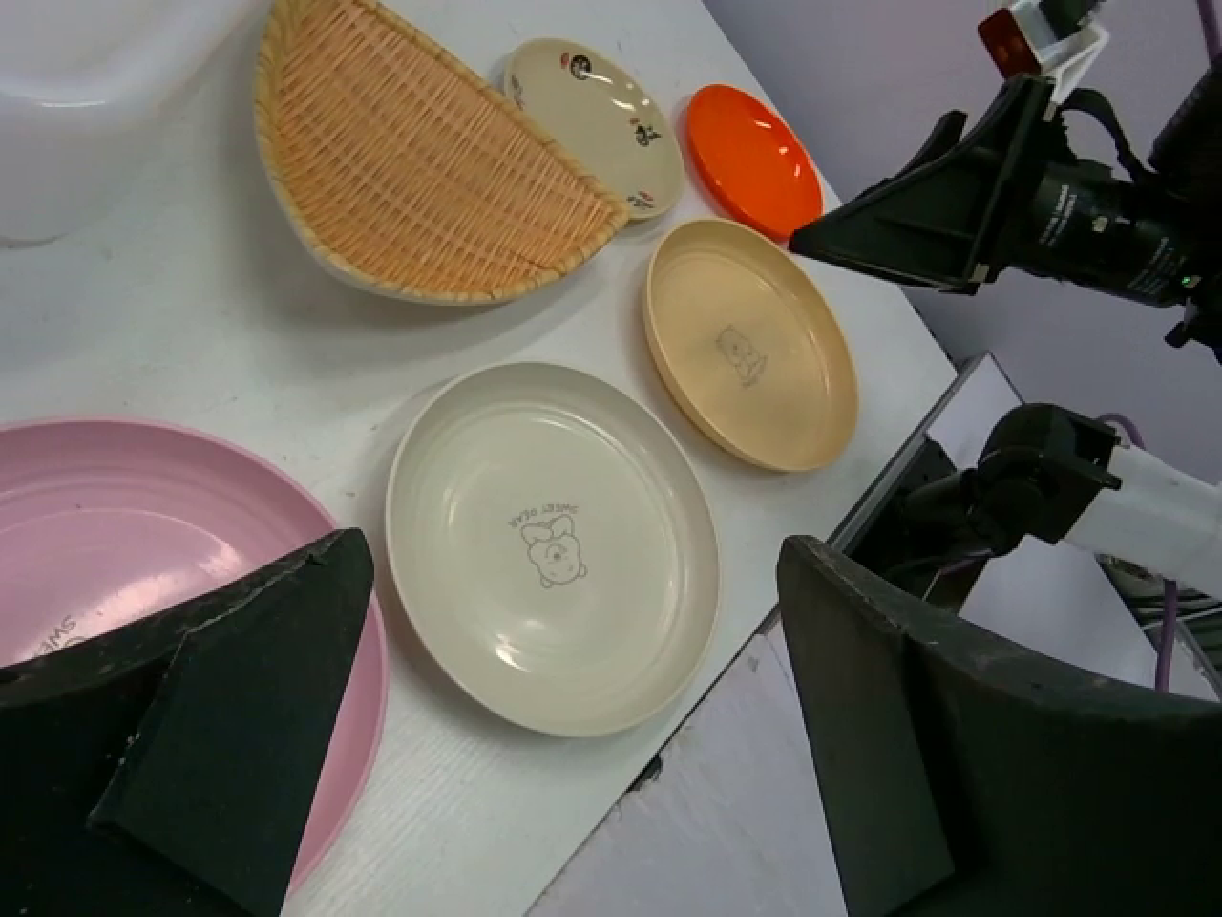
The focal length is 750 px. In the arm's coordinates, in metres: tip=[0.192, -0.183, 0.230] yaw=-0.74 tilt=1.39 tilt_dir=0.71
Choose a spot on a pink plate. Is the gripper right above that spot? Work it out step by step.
Pink plate: pixel (128, 516)
Going straight down, the gripper lands at: (298, 702)
Offset right in the picture ≈ -0.079 m
Offset up in the picture ≈ 0.064 m
Picture right, in the arm's axes = (cos(yaw), sin(yaw)) = (cos(-0.74), sin(-0.74)) = (0.738, -0.674)
Picture up, in the arm's axes = (-sin(yaw), cos(yaw)) = (0.674, 0.738)
Move = offset right * picture right + offset up * picture up = -0.079 * (0.738, -0.674) + 0.064 * (0.674, 0.738) = (-0.015, 0.100) m
Goal = tip + move = (0.192, -0.183) + (-0.015, 0.100) = (0.177, -0.083) m
Length of the move = sqrt((-0.015)^2 + 0.100^2) = 0.101 m
Lined up (within 0.02 m)? 0.101 >= 0.02, so no
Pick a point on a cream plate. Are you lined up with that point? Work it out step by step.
Cream plate: pixel (554, 543)
Going straight down, the gripper lands at: (298, 702)
Offset right in the picture ≈ 0.115 m
Offset up in the picture ≈ 0.093 m
Picture right, in the arm's axes = (cos(yaw), sin(yaw)) = (cos(-0.74), sin(-0.74)) = (0.738, -0.674)
Picture up, in the arm's axes = (-sin(yaw), cos(yaw)) = (0.674, 0.738)
Move = offset right * picture right + offset up * picture up = 0.115 * (0.738, -0.674) + 0.093 * (0.674, 0.738) = (0.148, -0.009) m
Goal = tip + move = (0.192, -0.183) + (0.148, -0.009) = (0.340, -0.192) m
Length of the move = sqrt(0.148^2 + (-0.009)^2) = 0.148 m
Lined up (within 0.02 m)? 0.148 >= 0.02, so no
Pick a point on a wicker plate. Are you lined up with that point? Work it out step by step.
Wicker plate: pixel (422, 190)
Going straight down, the gripper lands at: (298, 702)
Offset right in the picture ≈ 0.015 m
Offset up in the picture ≈ 0.288 m
Picture right, in the arm's axes = (cos(yaw), sin(yaw)) = (cos(-0.74), sin(-0.74)) = (0.738, -0.674)
Picture up, in the arm's axes = (-sin(yaw), cos(yaw)) = (0.674, 0.738)
Move = offset right * picture right + offset up * picture up = 0.015 * (0.738, -0.674) + 0.288 * (0.674, 0.738) = (0.205, 0.202) m
Goal = tip + move = (0.192, -0.183) + (0.205, 0.202) = (0.397, 0.019) m
Length of the move = sqrt(0.205^2 + 0.202^2) = 0.288 m
Lined up (within 0.02 m)? 0.288 >= 0.02, so no
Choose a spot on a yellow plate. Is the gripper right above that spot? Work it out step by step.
Yellow plate: pixel (749, 348)
Going straight down, the gripper lands at: (298, 702)
Offset right in the picture ≈ 0.271 m
Offset up in the picture ≈ 0.277 m
Picture right, in the arm's axes = (cos(yaw), sin(yaw)) = (cos(-0.74), sin(-0.74)) = (0.738, -0.674)
Picture up, in the arm's axes = (-sin(yaw), cos(yaw)) = (0.674, 0.738)
Move = offset right * picture right + offset up * picture up = 0.271 * (0.738, -0.674) + 0.277 * (0.674, 0.738) = (0.387, 0.022) m
Goal = tip + move = (0.192, -0.183) + (0.387, 0.022) = (0.579, -0.161) m
Length of the move = sqrt(0.387^2 + 0.022^2) = 0.388 m
Lined up (within 0.02 m)? 0.388 >= 0.02, so no
